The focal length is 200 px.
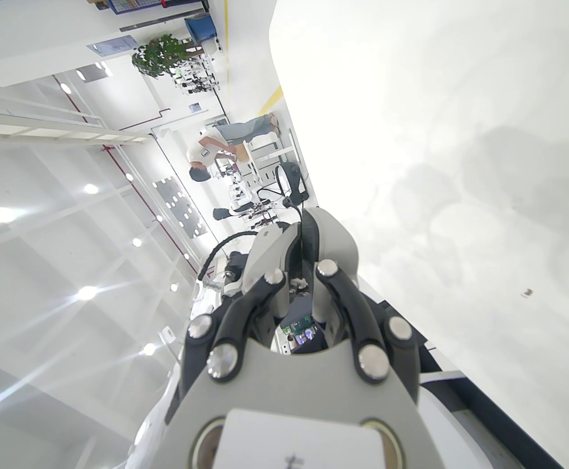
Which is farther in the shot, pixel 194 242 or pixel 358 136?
pixel 194 242

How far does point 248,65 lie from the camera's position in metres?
2.932

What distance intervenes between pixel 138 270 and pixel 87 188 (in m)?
2.074

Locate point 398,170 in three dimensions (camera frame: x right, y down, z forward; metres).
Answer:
(0.138, -0.078, 0.223)

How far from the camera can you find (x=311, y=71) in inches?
12.18

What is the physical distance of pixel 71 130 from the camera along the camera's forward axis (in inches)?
165.78

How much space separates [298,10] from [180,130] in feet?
22.410

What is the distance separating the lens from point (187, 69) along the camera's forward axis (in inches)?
184.21

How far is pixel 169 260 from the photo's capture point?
5846mm

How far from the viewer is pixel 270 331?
88 mm

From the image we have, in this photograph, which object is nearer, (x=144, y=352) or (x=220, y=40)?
(x=220, y=40)

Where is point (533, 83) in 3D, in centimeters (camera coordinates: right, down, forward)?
(14.3, -8.7, 9.5)

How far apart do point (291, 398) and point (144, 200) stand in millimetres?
7150

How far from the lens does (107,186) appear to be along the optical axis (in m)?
5.140

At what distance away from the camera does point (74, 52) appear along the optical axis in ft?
11.321

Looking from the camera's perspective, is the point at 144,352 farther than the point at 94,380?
Yes

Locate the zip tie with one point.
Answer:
(288, 202)

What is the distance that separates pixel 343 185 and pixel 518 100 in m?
0.270
